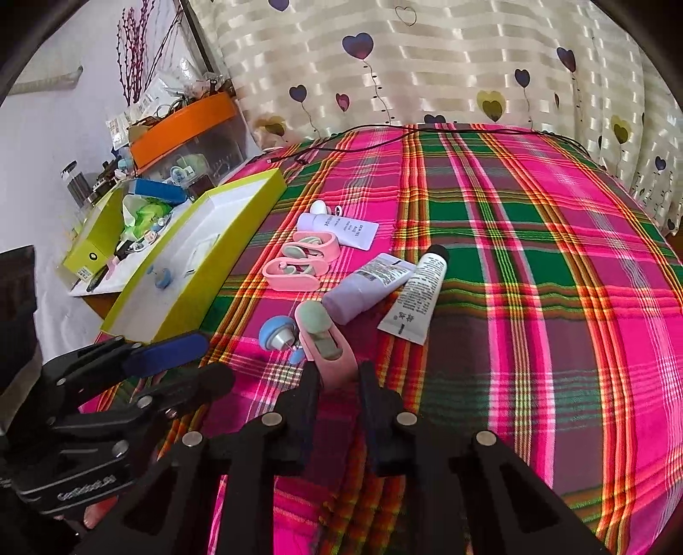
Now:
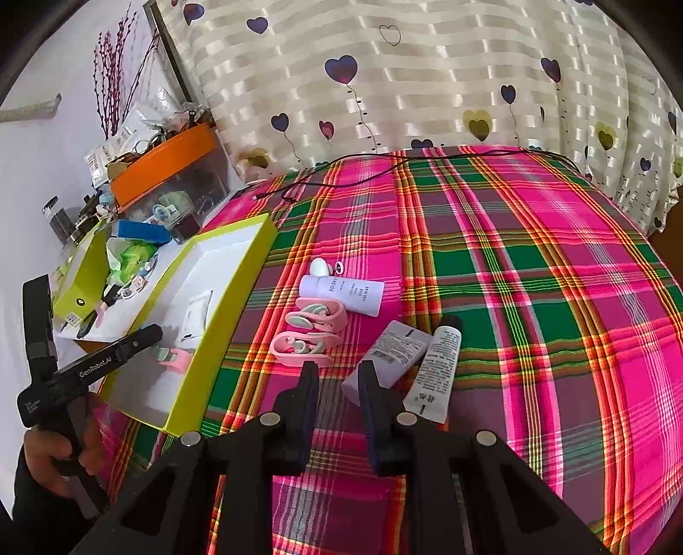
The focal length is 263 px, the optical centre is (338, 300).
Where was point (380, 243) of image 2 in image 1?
[381, 194]
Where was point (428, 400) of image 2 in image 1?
[407, 319]
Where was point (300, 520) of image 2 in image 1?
hidden
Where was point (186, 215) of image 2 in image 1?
[201, 175]
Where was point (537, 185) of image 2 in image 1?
[542, 159]
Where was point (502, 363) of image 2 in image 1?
[488, 296]
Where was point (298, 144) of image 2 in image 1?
[315, 114]
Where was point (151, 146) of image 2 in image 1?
[172, 110]
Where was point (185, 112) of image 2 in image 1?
[206, 81]
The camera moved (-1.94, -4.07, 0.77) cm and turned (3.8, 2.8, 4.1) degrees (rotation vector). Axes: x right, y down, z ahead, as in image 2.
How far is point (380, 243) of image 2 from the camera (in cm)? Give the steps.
Same point in image 1: (381, 194)
Lens distortion: too large to triangulate
Estimated depth ~ 26.6 cm
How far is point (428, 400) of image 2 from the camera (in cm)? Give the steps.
Same point in image 1: (407, 319)
Lens distortion: too large to triangulate
Estimated depth ~ 14.0 cm
